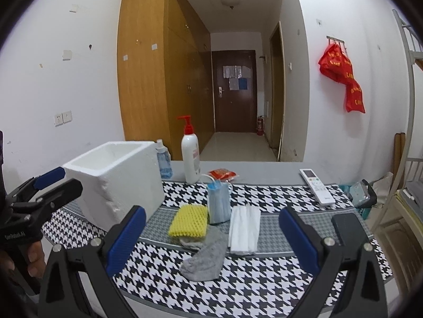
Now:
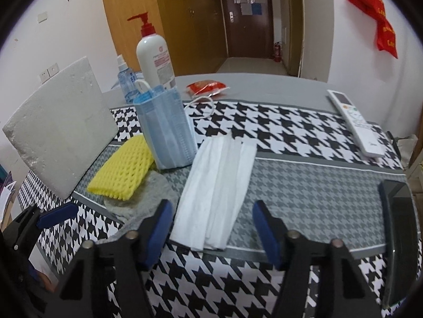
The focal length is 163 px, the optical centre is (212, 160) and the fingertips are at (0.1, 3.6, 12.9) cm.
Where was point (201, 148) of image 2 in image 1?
[233, 212]
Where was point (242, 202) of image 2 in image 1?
[258, 235]
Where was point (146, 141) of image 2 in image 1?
[210, 208]
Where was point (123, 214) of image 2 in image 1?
[197, 246]
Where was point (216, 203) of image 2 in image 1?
[249, 235]
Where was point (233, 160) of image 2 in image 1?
[252, 217]
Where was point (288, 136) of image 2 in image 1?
[276, 203]
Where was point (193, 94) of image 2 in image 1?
[217, 179]
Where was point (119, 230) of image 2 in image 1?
[196, 254]
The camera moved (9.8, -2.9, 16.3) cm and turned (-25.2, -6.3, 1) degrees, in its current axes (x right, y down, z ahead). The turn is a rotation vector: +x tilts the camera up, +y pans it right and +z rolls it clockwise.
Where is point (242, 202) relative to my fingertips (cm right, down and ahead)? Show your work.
In image 1: (258, 235)
Lens distortion: too large to triangulate
Depth ≈ 14.5 cm
Right of the camera ≈ 2.8 cm
Down from the camera ≈ 3.9 cm
From the fingertips = (right, down, depth) − fingertips = (2.8, 3.9, 14.5) − (0.1, 3.6, 12.9) = (2.7, 0.3, 1.6) cm
Between the fingers? maybe
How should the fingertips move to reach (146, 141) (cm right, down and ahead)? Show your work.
In image 1: (210, 208)
Lens distortion: small
Corrected for the turn = (210, 208) rotated by (25.2, 6.3, -1) degrees = (228, 135)
Shift in x = 228 − 146 = 82 px
Pixels from centre = 228 − 212 = 16 px
Depth = (focal length × move right − pixels from centre × move ahead) ÷ shift = (163 × 9.8 − 16 × 16.3) ÷ 82 = (1597.4 − 260.8) ÷ 82 = 1336.6 ÷ 82 = 16.3 cm
Right of the camera ≈ -7.0 cm
Down from the camera ≈ -2.0 cm
From the fingertips = (right, down, depth) − fingertips = (-7.0, -2.0, 16.3) − (0.1, 3.6, 12.9) = (-7.1, -5.6, 3.4) cm
Between the fingers? no
